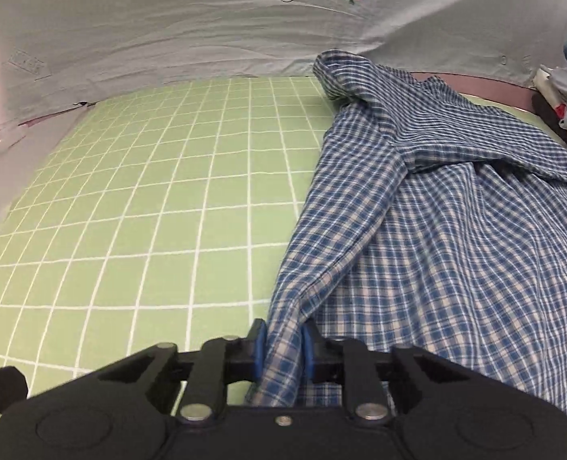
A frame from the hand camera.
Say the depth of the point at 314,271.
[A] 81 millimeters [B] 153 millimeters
B
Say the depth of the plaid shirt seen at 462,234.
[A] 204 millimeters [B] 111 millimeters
A
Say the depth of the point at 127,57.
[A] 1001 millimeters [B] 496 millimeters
B
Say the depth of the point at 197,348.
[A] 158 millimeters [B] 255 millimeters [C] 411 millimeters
A
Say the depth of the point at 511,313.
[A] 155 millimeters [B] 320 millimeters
A
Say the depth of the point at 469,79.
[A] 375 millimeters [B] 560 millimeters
B
